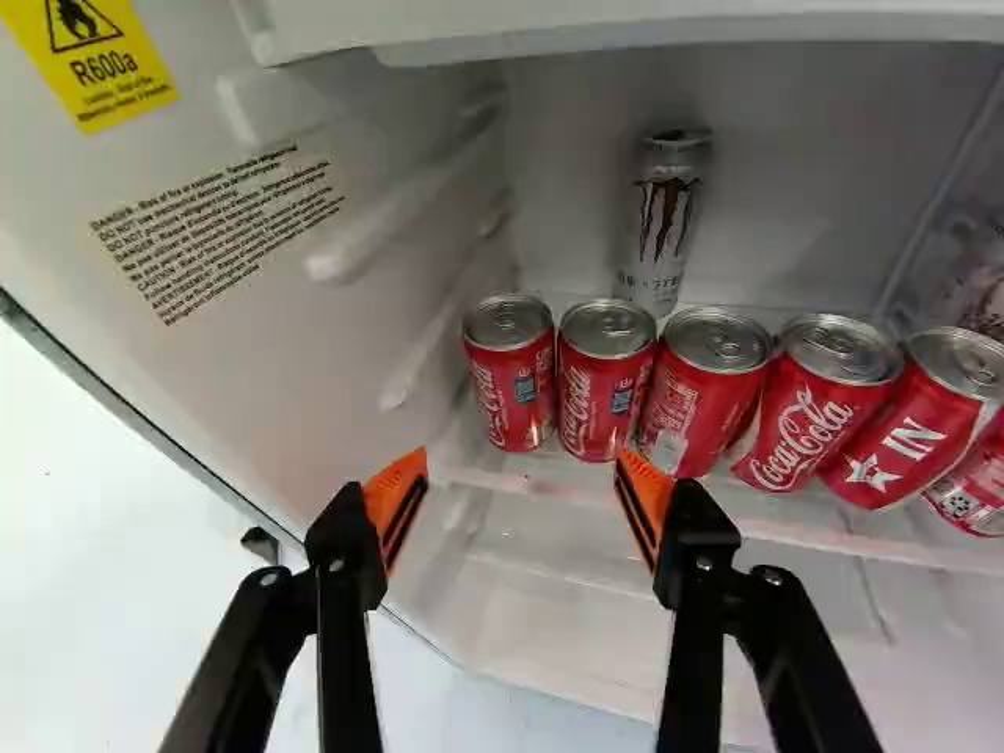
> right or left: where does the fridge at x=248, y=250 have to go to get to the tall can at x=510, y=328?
right
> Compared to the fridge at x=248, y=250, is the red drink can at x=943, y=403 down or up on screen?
down
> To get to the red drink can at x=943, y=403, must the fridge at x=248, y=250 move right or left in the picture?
right
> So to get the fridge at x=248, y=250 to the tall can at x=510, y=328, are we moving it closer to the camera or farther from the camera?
farther
